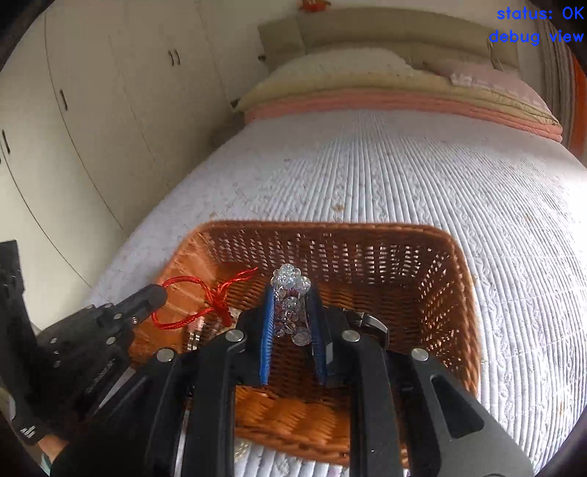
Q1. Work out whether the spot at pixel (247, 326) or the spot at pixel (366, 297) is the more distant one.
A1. spot at pixel (366, 297)

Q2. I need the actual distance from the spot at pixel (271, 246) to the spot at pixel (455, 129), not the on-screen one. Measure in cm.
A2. 71.2

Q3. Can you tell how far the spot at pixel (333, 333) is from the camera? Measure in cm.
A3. 8.0

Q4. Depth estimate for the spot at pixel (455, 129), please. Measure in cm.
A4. 52.3

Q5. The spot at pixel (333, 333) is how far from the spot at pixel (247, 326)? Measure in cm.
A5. 3.6

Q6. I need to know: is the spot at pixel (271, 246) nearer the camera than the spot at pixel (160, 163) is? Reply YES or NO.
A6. YES

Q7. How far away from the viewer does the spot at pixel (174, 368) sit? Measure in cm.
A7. 6.0

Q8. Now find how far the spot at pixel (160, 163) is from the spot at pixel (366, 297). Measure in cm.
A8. 136.5

